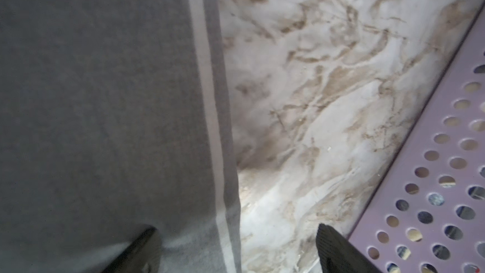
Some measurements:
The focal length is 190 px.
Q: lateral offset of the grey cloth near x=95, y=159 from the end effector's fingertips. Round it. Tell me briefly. Estimate: 2 inches to the left.
